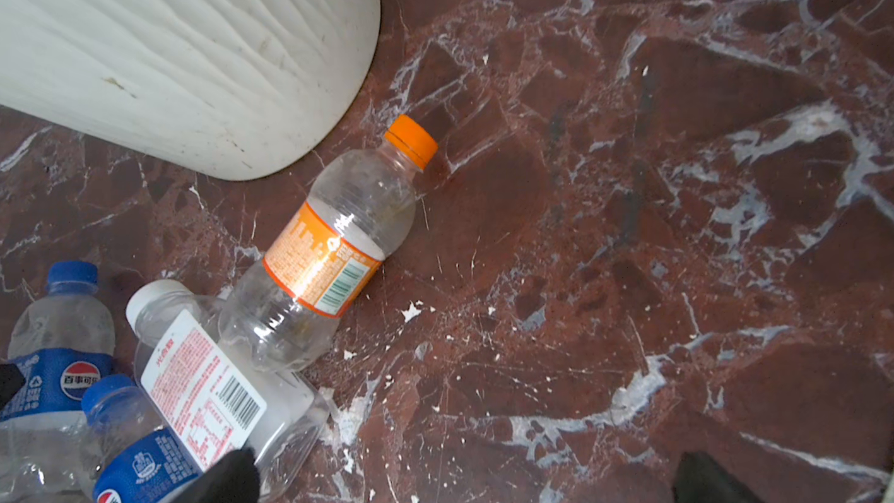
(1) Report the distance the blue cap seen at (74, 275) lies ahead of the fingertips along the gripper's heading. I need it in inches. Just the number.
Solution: 9.0
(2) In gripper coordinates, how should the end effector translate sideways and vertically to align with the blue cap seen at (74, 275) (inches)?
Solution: 11.9 to the left, then 3.8 down
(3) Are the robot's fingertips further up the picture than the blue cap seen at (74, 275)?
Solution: no
